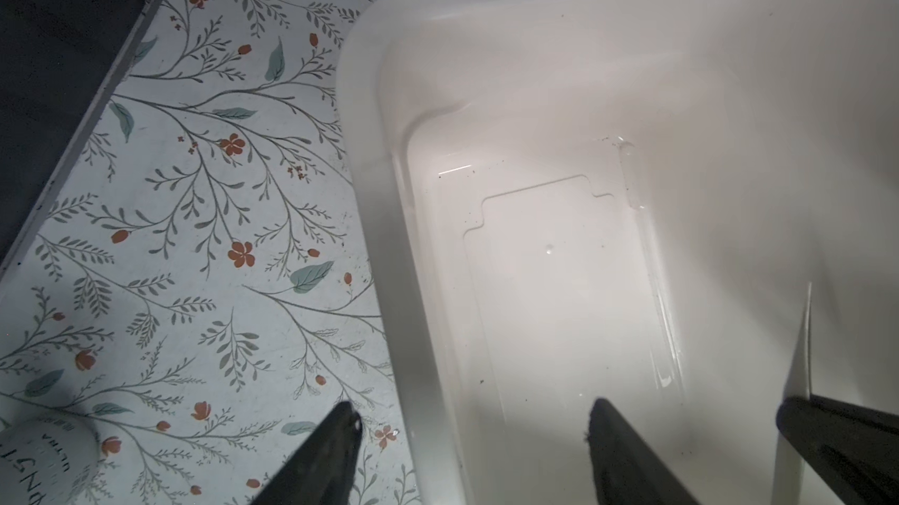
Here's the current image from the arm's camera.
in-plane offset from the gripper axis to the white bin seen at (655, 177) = right: 0.162 meters, down: 0.020 meters
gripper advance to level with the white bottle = 0.068 meters
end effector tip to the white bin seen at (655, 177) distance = 0.278 meters
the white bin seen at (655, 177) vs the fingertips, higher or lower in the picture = higher
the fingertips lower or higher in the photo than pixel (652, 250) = lower
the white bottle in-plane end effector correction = left: 0.244 meters, down: 0.122 meters
